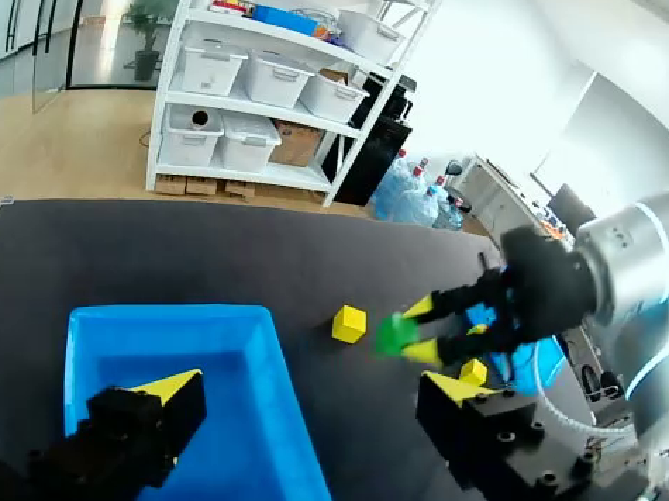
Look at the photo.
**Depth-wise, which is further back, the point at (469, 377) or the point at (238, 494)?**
The point at (469, 377) lies farther out.

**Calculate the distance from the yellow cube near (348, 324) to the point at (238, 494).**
Estimated: 218 millimeters.

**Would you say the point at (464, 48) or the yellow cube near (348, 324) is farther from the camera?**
The more distant is the point at (464, 48).

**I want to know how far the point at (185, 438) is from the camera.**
Its depth is about 74 millimeters.

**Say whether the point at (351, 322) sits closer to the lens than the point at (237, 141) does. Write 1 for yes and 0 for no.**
1

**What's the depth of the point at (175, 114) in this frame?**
That's 1195 millimeters.

